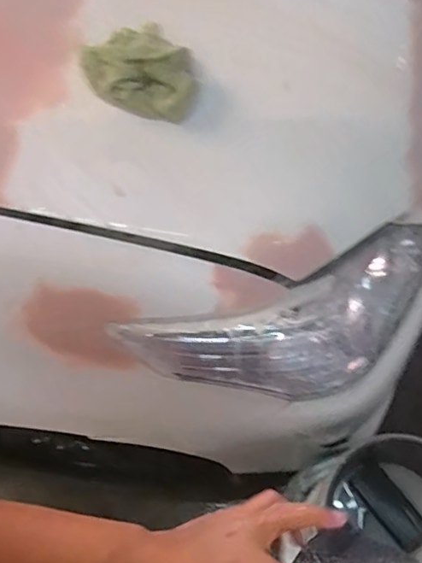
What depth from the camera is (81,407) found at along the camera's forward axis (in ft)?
2.591

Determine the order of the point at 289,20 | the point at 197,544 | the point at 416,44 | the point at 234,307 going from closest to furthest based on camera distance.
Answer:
the point at 197,544
the point at 234,307
the point at 289,20
the point at 416,44

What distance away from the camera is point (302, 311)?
641 millimetres

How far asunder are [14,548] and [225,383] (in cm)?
34.1

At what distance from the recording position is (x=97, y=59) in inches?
23.52

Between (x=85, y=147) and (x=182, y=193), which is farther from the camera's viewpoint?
(x=182, y=193)

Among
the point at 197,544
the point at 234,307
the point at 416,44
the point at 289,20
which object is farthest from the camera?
the point at 416,44

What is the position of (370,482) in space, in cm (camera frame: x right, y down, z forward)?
(27.3, 34.3, 87.7)

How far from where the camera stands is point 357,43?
735 millimetres

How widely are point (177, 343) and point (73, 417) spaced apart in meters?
0.271

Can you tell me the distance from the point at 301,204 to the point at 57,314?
0.330 metres

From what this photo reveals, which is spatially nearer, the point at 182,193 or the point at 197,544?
the point at 197,544

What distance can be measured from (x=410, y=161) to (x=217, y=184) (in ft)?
1.010

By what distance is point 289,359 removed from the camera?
65.3cm

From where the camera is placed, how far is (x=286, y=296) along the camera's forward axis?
2.086 feet

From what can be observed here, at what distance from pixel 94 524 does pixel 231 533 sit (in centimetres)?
12.1

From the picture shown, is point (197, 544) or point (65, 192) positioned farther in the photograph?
point (65, 192)

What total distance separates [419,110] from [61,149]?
1.719 feet

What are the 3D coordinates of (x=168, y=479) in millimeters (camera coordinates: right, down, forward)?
(-104, 494, 1311)

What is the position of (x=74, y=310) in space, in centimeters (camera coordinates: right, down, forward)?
(-15.3, 3.3, 60.6)

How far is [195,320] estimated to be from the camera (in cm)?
61.7

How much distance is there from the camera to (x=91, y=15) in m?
0.785

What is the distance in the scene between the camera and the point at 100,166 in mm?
574
